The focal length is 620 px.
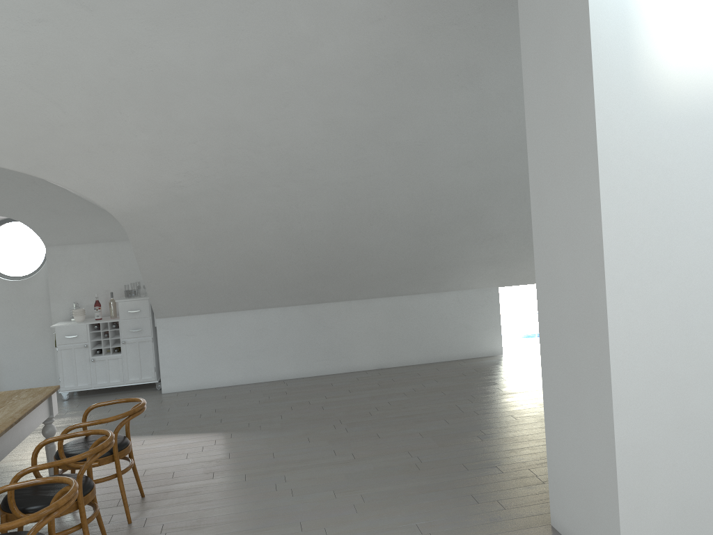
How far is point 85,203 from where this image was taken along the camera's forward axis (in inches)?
292

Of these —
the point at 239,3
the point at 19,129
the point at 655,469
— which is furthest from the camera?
the point at 19,129

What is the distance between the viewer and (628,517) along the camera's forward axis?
9.56 ft

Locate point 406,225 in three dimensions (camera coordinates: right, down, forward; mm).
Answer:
(547, -256, 6692)

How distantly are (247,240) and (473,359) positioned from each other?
3470mm

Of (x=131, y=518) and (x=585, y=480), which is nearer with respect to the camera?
(x=585, y=480)

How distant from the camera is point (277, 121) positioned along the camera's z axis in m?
5.16

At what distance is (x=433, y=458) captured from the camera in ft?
15.6

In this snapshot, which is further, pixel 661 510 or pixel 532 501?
pixel 532 501

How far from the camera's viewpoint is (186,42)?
4.41 m

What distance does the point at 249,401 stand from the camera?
6.80 meters

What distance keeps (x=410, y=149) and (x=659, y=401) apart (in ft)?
11.0

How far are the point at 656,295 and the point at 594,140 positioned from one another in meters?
0.79

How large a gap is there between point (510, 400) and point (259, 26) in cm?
417

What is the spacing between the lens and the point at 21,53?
4260 mm

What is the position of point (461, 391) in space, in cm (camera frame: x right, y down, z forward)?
(113, 152, 660)

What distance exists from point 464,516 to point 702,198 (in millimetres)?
2285

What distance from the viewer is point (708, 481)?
9.80 ft

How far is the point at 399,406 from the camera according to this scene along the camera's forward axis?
6201 millimetres

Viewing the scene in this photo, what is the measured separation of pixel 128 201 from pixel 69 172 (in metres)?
0.58

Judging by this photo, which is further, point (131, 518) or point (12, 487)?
point (131, 518)

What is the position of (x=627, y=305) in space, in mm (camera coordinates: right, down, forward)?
(1272, 265, 2894)

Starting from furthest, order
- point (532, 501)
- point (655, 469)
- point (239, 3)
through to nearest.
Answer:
point (239, 3), point (532, 501), point (655, 469)
